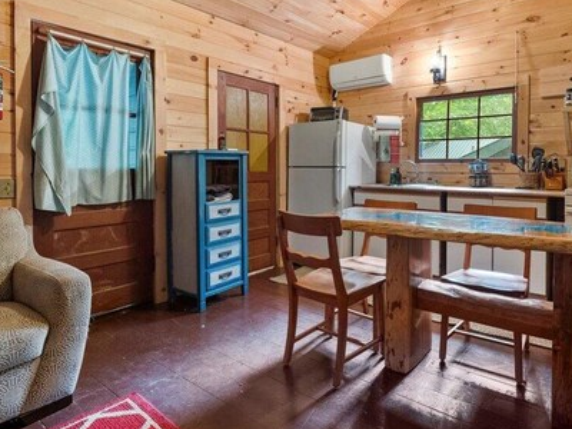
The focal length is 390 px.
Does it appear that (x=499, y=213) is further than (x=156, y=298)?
No

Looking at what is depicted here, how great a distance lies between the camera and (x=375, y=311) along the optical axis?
90.0 inches

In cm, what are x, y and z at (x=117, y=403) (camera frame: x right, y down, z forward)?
(-76, 87, 205)

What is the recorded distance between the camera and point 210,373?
227 cm

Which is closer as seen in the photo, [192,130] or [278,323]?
[278,323]

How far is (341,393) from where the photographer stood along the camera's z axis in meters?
1.98

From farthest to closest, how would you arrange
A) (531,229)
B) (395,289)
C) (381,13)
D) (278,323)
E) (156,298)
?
(381,13)
(156,298)
(278,323)
(395,289)
(531,229)

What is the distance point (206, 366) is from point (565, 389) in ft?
5.87

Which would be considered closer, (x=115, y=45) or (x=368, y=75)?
(x=115, y=45)

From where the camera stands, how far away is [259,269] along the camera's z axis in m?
4.24

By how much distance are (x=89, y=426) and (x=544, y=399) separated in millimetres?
2053

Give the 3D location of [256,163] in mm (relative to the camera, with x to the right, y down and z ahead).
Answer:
(-281, -549, 4169)

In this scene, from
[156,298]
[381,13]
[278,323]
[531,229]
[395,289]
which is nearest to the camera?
[531,229]

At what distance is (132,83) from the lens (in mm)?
3178

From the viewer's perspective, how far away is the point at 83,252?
309 centimetres

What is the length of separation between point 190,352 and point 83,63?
2.09m

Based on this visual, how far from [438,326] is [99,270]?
250cm

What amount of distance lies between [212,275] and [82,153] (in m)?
1.29

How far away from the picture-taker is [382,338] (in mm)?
2282

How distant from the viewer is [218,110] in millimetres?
3715

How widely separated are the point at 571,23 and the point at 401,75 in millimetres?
1709

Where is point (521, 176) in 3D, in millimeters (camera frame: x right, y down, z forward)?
(2190, -349, 3332)

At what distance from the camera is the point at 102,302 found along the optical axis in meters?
3.20
